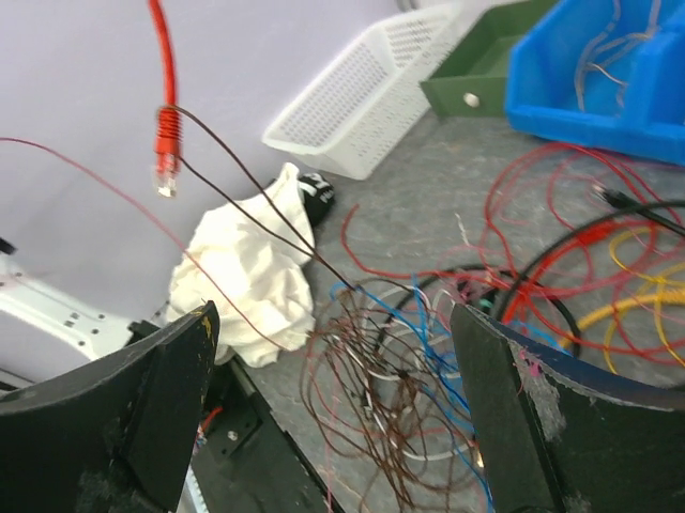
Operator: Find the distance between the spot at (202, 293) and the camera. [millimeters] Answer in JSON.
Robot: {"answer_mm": 561}
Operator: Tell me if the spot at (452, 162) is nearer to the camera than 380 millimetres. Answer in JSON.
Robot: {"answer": false}
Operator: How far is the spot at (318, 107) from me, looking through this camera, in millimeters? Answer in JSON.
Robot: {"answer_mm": 824}
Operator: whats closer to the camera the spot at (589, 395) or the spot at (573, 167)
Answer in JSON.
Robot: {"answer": "spot at (589, 395)"}
